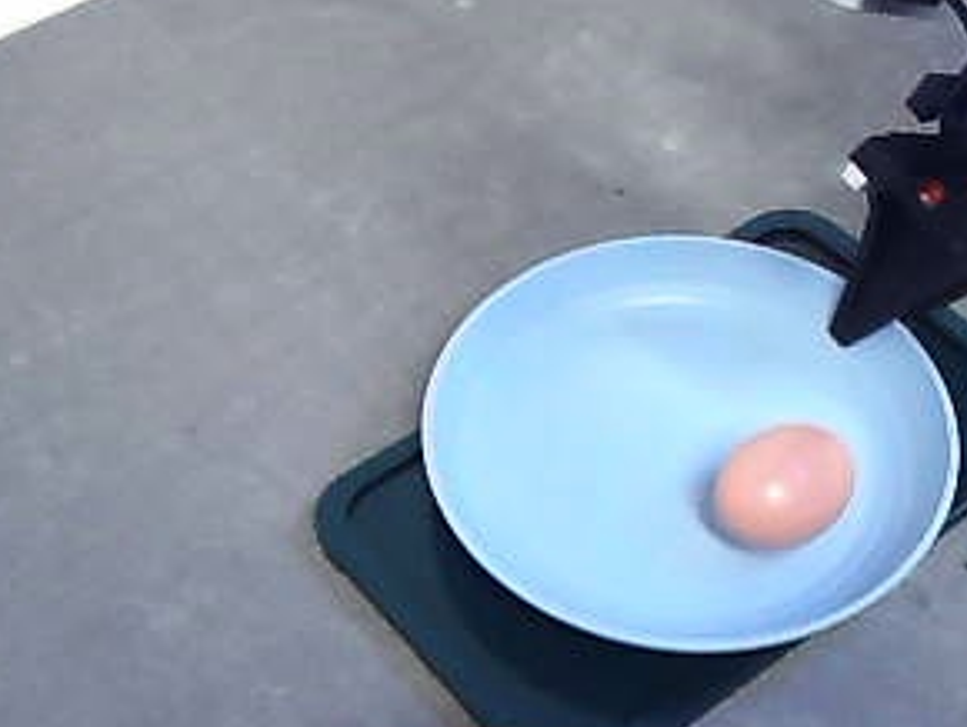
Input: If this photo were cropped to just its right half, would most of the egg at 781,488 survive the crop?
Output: yes
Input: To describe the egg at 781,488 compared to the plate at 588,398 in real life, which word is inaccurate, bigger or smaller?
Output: bigger
